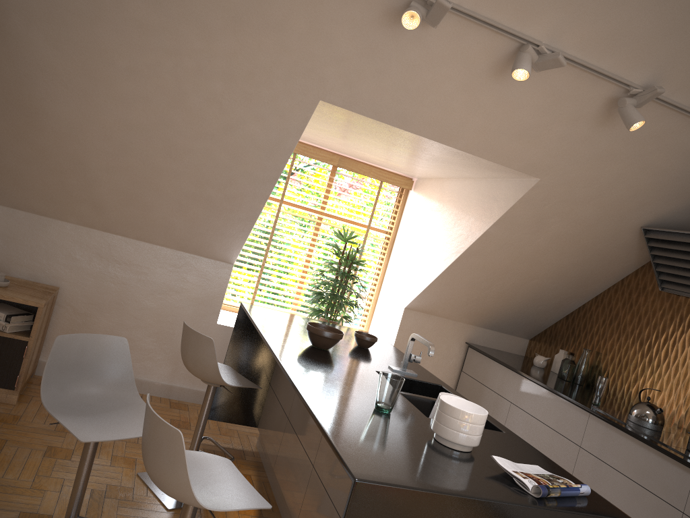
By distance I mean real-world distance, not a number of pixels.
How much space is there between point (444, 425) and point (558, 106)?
190 centimetres

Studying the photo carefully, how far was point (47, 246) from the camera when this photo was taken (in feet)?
13.5

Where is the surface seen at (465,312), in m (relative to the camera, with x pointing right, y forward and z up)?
(1.00, 4.97, -0.66)

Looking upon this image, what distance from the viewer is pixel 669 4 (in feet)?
8.88

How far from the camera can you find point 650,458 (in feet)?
10.4

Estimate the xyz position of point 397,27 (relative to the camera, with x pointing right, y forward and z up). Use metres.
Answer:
(0.25, 2.84, 0.98)

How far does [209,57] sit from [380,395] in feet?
6.08

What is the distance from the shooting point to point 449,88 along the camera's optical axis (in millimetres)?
3117

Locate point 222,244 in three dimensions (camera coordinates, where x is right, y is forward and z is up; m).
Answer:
(-0.88, 4.29, -0.08)

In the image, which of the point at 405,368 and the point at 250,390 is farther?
the point at 250,390

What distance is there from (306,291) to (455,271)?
58.8 inches

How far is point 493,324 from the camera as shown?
16.8ft

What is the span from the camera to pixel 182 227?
4142 millimetres

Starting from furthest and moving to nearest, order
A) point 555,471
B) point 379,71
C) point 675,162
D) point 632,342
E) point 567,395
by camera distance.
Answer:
point 632,342, point 567,395, point 675,162, point 379,71, point 555,471

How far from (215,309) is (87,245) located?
1009 mm

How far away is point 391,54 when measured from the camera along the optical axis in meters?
2.96

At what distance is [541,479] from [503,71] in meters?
1.94

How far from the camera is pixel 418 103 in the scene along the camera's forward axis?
320 cm

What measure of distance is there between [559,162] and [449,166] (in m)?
0.84

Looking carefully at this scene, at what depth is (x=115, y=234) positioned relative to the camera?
4226mm

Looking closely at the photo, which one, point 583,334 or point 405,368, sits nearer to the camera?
point 405,368

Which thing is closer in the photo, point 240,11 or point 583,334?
point 240,11

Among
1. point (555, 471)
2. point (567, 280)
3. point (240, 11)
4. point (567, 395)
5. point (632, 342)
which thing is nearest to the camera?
point (555, 471)
